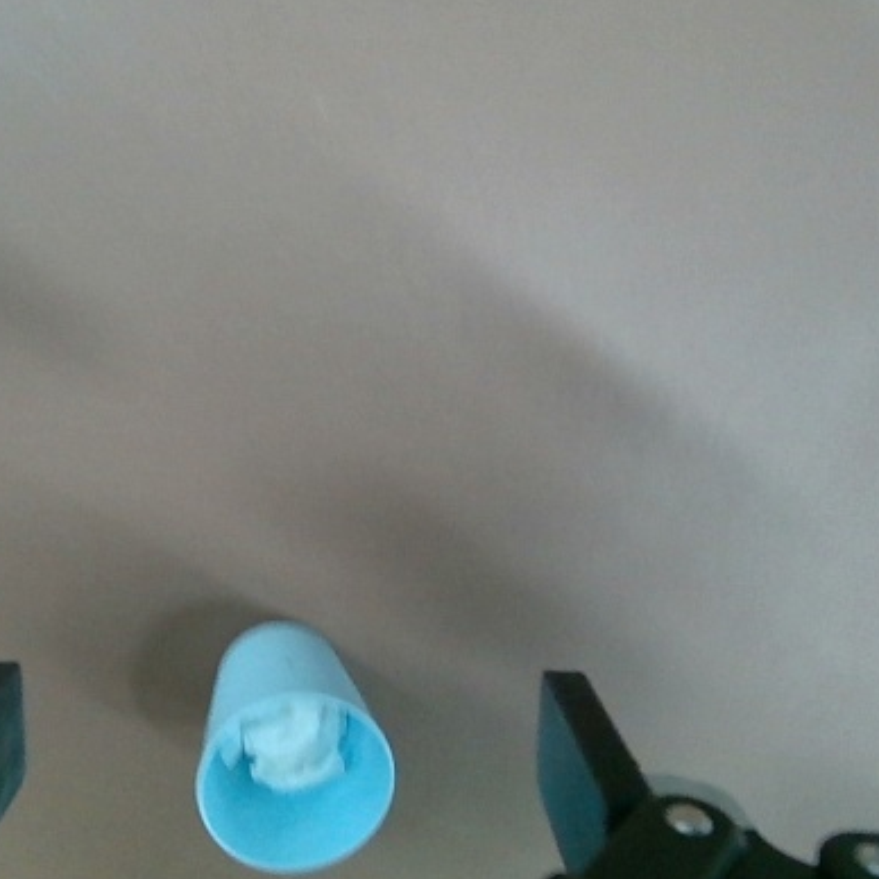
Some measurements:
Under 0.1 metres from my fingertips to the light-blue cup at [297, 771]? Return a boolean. False
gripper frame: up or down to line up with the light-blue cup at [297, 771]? Down
